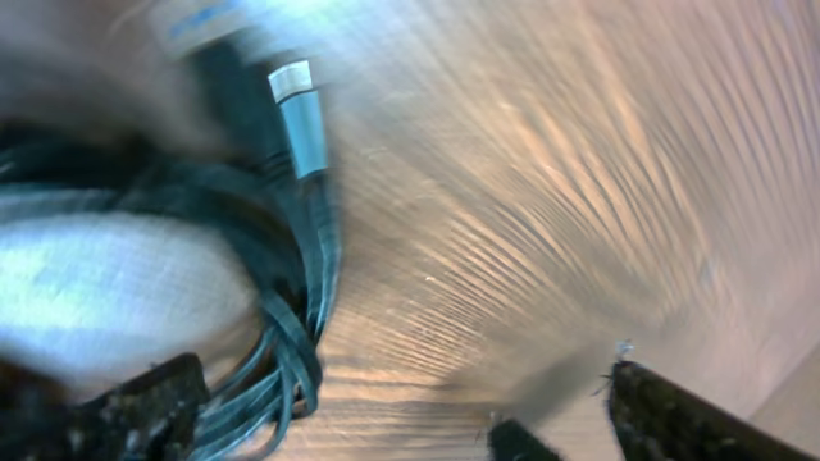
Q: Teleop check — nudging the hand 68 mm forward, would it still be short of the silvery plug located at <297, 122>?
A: no
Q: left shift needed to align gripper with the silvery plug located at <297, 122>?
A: yes
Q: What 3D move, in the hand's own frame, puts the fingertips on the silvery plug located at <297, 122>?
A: left: 33 mm, up: 47 mm, forward: 54 mm
